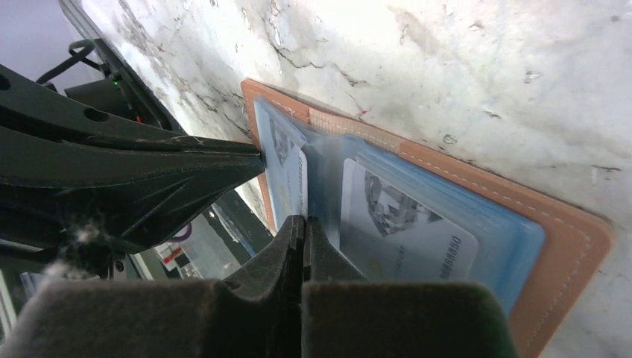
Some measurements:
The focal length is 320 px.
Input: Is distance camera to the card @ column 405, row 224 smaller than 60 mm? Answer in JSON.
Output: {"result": false}
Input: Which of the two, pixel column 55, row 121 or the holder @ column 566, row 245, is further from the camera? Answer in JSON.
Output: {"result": "pixel column 55, row 121"}
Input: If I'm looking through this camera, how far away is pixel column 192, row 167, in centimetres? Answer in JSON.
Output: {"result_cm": 15.5}
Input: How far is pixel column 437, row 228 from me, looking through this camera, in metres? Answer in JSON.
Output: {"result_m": 0.098}
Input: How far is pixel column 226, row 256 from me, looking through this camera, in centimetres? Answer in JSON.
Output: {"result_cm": 40.1}
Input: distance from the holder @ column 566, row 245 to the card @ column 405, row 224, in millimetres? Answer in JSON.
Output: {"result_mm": 43}
